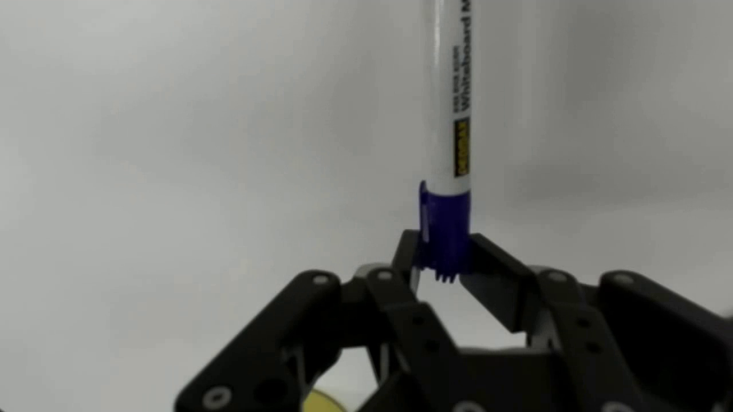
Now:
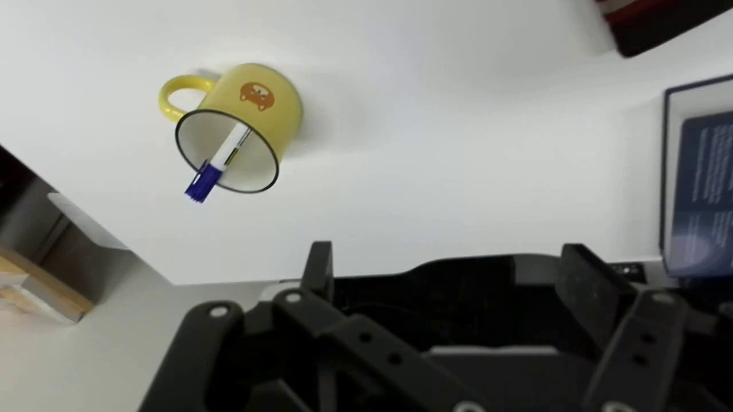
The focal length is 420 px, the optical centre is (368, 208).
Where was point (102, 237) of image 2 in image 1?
out of view
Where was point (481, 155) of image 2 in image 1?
out of view
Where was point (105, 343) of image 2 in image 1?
out of view
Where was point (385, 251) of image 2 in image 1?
out of view
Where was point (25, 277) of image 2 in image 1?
out of view
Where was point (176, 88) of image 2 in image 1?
out of view
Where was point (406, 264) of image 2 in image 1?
out of view
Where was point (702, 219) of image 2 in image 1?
out of view
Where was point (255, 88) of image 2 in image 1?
out of view
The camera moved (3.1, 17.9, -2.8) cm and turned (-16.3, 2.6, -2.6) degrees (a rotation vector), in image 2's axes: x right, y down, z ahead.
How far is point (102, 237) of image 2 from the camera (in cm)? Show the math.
Match in image 1: out of view, so can't triangulate
Estimated depth: about 129.2 cm
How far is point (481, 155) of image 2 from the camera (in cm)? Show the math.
Match in image 1: out of view, so can't triangulate
Estimated depth: about 43.3 cm
